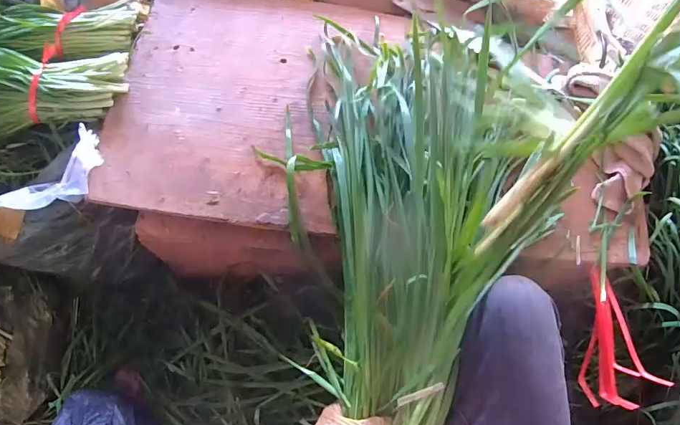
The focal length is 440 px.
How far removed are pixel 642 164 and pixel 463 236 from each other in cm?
37.3

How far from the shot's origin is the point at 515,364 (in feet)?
1.243

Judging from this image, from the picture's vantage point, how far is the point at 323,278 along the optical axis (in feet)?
1.598

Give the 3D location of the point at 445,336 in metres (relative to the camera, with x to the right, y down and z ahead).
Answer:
(0.097, 0.119, 0.398)

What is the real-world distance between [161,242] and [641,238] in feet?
2.088

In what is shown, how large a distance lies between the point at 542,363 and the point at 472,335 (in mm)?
76

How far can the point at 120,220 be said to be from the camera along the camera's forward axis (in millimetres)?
581

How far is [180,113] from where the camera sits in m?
0.495

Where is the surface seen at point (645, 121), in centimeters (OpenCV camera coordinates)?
(19.9, -6.0, 23.4)

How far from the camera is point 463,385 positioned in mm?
399

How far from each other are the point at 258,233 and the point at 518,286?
280 mm

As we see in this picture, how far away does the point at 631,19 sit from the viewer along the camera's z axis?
948 millimetres

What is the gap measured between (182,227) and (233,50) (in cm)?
23.3

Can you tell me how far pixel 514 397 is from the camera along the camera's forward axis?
14.50 inches

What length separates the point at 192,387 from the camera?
54.4 cm

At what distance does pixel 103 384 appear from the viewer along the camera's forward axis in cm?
60.3

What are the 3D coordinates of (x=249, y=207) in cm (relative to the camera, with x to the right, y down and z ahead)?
(-9.9, -0.5, 47.3)
